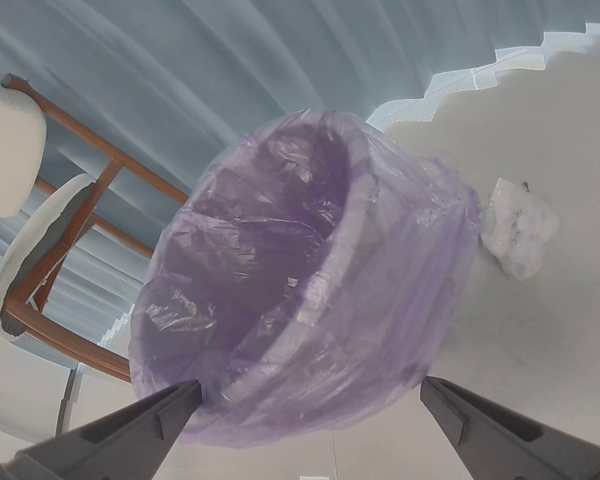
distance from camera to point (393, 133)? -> 50.5 centimeters.
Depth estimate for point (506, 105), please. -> 33.2 centimeters.
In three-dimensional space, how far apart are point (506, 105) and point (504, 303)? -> 39.8 centimeters.
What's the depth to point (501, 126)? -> 31.6 centimeters.
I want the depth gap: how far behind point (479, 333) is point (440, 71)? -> 30.9 centimeters.
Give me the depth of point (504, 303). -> 19.7 centimeters.
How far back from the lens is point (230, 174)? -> 22.6 centimeters.
